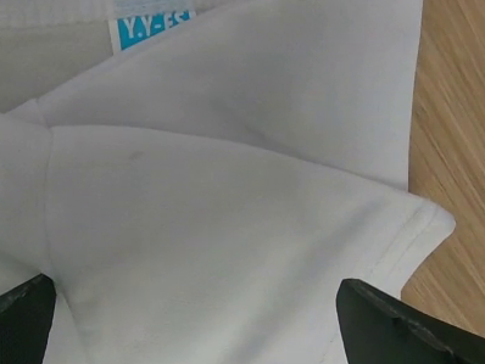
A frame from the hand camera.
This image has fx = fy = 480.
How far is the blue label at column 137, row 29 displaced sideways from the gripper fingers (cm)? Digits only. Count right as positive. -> -1.7
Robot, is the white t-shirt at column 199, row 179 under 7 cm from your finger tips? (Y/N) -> Y
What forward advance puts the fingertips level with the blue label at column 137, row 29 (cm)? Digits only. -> 4.9
